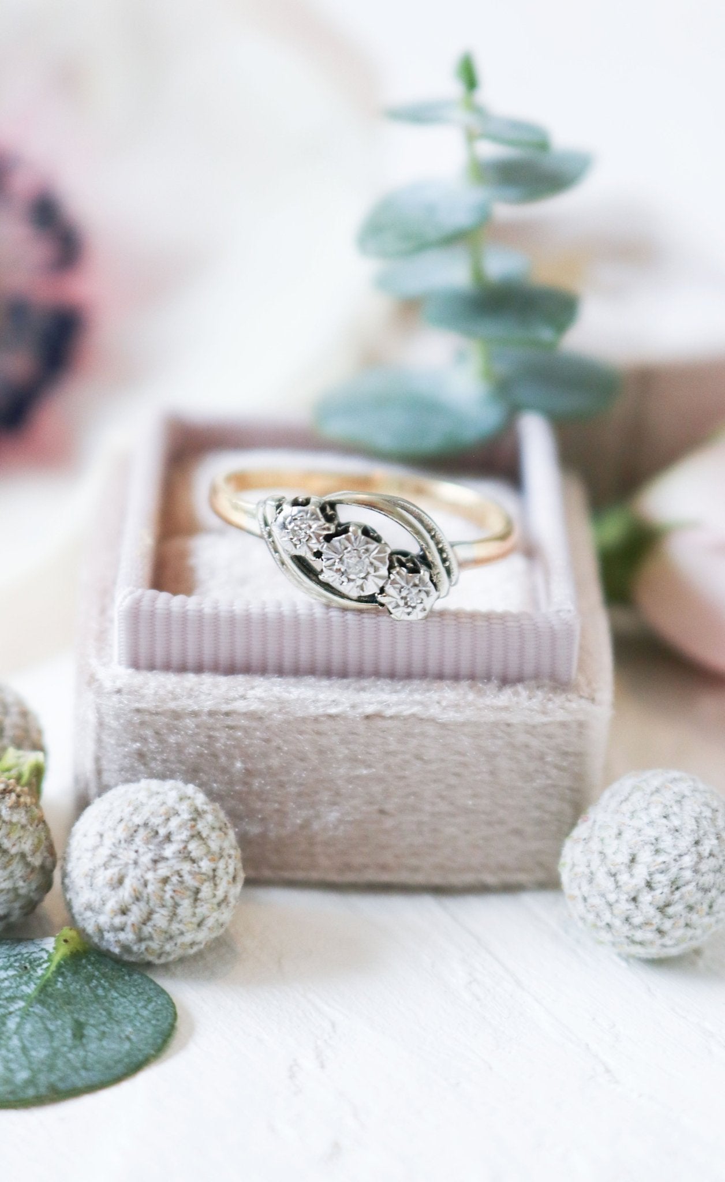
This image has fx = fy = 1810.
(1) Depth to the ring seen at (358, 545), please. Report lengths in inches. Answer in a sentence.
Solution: The ring seen at (358, 545) appears at a camera distance of 4.9 inches.
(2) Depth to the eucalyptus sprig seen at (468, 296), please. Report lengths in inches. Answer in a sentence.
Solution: The eucalyptus sprig seen at (468, 296) appears at a camera distance of 6.2 inches.
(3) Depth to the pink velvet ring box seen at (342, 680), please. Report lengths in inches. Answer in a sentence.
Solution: The pink velvet ring box seen at (342, 680) appears at a camera distance of 5.0 inches.
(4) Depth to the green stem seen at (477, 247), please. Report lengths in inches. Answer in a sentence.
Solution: The green stem seen at (477, 247) appears at a camera distance of 6.1 inches.
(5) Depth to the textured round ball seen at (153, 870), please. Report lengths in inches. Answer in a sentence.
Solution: The textured round ball seen at (153, 870) appears at a camera distance of 4.6 inches.
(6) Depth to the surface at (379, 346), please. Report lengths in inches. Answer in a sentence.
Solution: The surface at (379, 346) appears at a camera distance of 7.3 inches.
